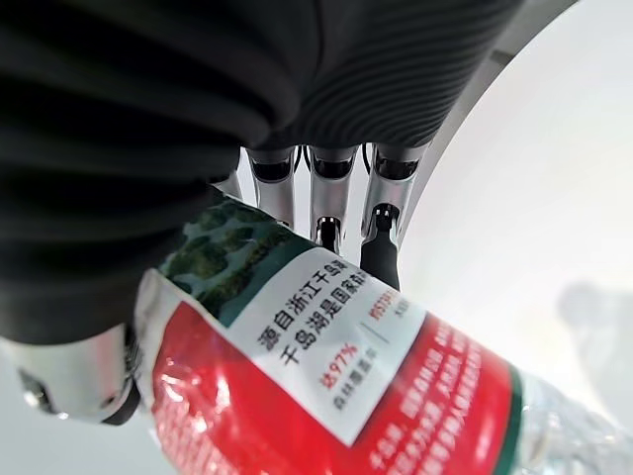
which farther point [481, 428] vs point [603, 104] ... Point [603, 104]
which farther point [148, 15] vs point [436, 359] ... Point [436, 359]
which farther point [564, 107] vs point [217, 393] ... Point [564, 107]
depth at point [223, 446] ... 0.064 metres
